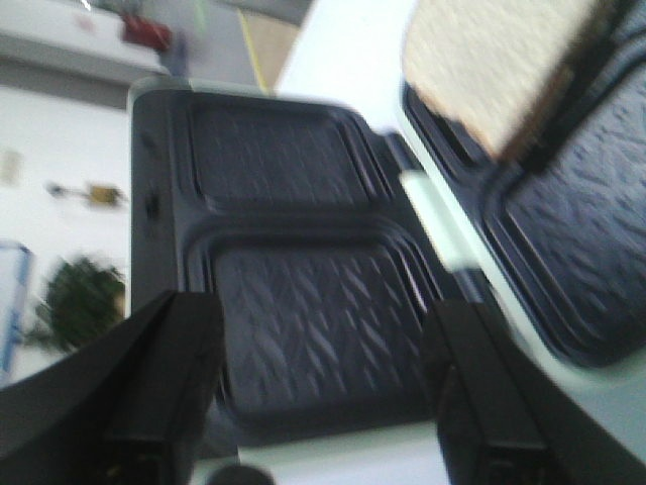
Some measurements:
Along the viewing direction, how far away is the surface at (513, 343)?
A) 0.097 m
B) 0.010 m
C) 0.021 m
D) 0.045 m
A
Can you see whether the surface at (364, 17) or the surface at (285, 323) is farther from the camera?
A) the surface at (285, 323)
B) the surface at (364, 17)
B
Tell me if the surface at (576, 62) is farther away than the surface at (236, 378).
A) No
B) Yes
B
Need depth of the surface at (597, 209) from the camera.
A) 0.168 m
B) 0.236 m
B
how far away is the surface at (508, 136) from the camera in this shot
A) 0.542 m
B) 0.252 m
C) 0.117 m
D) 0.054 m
B
